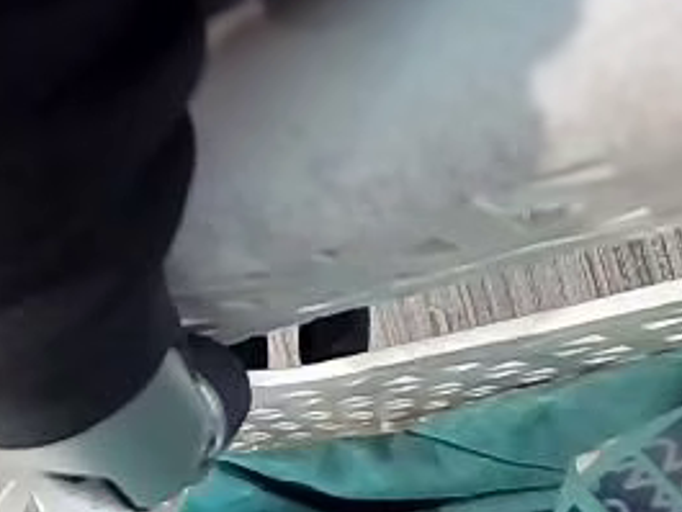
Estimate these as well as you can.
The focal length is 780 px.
Camera-to-surface at 106,284 range? 6.3 cm.
How far into the scene is the surface at 315,219, counting from the camera? 7.8 cm.
How much distance lies between the surface at 593,266 and the surface at 106,284, point to point? 8.8 cm.
From this vantage point, how far off is the surface at 624,153? 6.6 cm.
